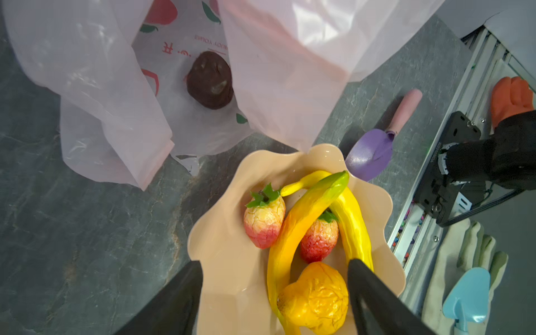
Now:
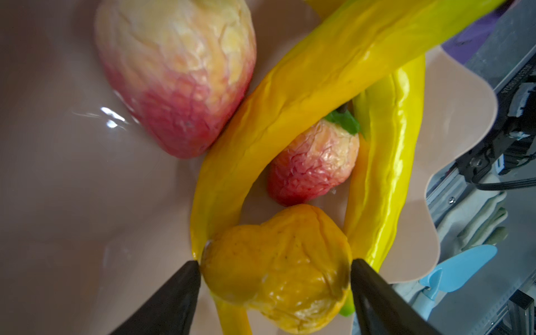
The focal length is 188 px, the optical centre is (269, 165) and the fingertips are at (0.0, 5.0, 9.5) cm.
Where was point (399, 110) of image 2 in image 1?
[345, 208]
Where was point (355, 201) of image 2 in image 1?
[346, 253]
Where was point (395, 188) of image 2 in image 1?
[362, 240]
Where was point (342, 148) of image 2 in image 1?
[327, 229]
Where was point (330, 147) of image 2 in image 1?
[322, 230]
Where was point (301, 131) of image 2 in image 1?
[306, 228]
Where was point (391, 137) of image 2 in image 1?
[347, 219]
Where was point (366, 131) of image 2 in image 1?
[338, 218]
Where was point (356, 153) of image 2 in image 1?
[336, 229]
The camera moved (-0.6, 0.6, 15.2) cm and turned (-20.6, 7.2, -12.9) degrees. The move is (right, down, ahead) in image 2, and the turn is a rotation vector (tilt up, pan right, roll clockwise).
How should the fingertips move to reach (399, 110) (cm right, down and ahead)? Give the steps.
In image 1: (345, 208)
Lens distortion: small
Without the rotation = (345, 208) rotated by (20.6, -7.2, 12.9) degrees = (314, 152)
Shift in x = 314 - 399 = -85 px
Pixels from centre = 314 - 269 = 45 px
Depth = (focal length * move right - pixels from centre * move ahead) / shift = (188 * (-0.6) - 45 * 15.2) / (-85) = (-112.8 - 684) / (-85) = -796.8 / (-85) = 9.4 cm
Right of the camera = (x - centre x) * depth / focal length = (399 - 269) * 9.4 / 188 = 6.5 cm
Down from the camera = (y - centre y) * depth / focal length = (110 - 165) * 9.4 / 188 = -2.8 cm
Offset = (right, down, depth) - fingertips = (6.5, -2.8, 9.4) - (0.0, 5.0, 9.5) = (6.5, -7.8, -0.1) cm
Between the fingers? no
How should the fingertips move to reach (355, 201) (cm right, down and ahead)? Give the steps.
In image 1: (346, 253)
Lens distortion: small
Without the rotation = (346, 253) rotated by (20.6, -7.2, 12.9) degrees = (302, 189)
Shift in x = 302 - 355 = -53 px
Pixels from centre = 302 - 269 = 33 px
Depth = (focal length * move right - pixels from centre * move ahead) / shift = (188 * (-0.6) - 33 * 15.2) / (-53) = (-112.8 - 501.6) / (-53) = -614.4 / (-53) = 11.6 cm
Right of the camera = (x - centre x) * depth / focal length = (355 - 269) * 11.6 / 188 = 5.3 cm
Down from the camera = (y - centre y) * depth / focal length = (201 - 165) * 11.6 / 188 = 2.2 cm
Offset = (right, down, depth) - fingertips = (5.3, 2.2, 11.6) - (0.0, 5.0, 9.5) = (5.3, -2.8, 2.1) cm
Between the fingers? no
